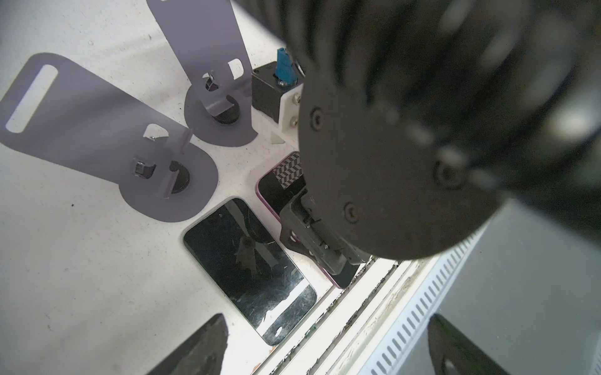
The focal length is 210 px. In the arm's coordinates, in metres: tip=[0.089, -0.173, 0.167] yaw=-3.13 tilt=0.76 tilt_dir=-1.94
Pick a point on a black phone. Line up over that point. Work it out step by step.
Black phone: pixel (230, 242)
Spot straight below the gripper: (272, 279)
Gap right in the picture ~ -0.047 m
Gap up in the picture ~ 0.038 m
Picture right, in the arm's axes = (cos(yaw), sin(yaw)) = (cos(-3.13), sin(-3.13)) = (-1.000, -0.012)
Picture up, in the arm's axes = (-sin(yaw), cos(yaw)) = (0.012, -1.000)
Move = gap right * picture right + gap up * picture up = -0.047 * (-1.000, -0.012) + 0.038 * (0.012, -1.000) = (0.047, -0.037) m
New position = tip + move = (0.089, -0.173) + (0.047, -0.037) = (0.136, -0.210) m
Distance to move = sqrt(0.047**2 + (-0.037)**2) = 0.060 m
Already lined up (within 0.02 m)? 0.060 >= 0.02, so no
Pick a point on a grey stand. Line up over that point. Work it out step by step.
Grey stand: pixel (199, 24)
Spot straight below the gripper: (272, 279)
Gap right in the picture ~ -0.078 m
Gap up in the picture ~ 0.190 m
Picture right, in the arm's axes = (cos(yaw), sin(yaw)) = (cos(-3.13), sin(-3.13)) = (-1.000, -0.012)
Picture up, in the arm's axes = (-sin(yaw), cos(yaw)) = (0.012, -1.000)
Move = gap right * picture right + gap up * picture up = -0.078 * (-1.000, -0.012) + 0.190 * (0.012, -1.000) = (0.080, -0.189) m
New position = tip + move = (0.089, -0.173) + (0.080, -0.189) = (0.169, -0.362) m
Distance to move = sqrt(0.080**2 + (-0.189)**2) = 0.205 m
Already lined up (within 0.02 m)? 0.205 >= 0.02, so no
